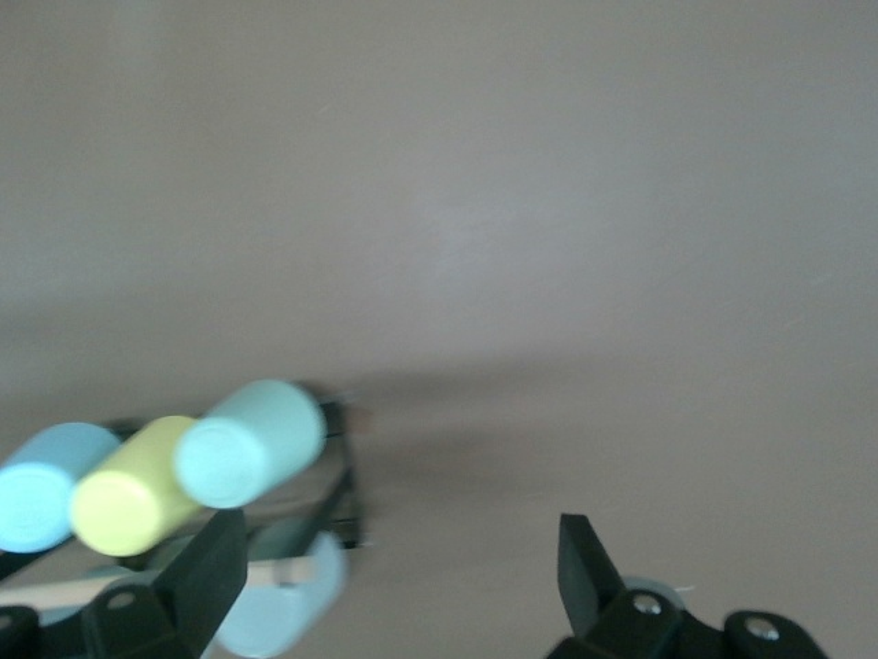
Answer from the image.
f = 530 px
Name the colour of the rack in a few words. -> Black
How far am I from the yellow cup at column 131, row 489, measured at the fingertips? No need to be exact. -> 24 cm
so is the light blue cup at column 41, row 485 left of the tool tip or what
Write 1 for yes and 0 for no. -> 1
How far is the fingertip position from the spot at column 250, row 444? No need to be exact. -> 19 cm
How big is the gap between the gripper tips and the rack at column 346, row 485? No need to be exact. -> 31 cm
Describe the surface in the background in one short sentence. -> The background is a plain, smooth grey surface.
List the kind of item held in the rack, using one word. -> Cups
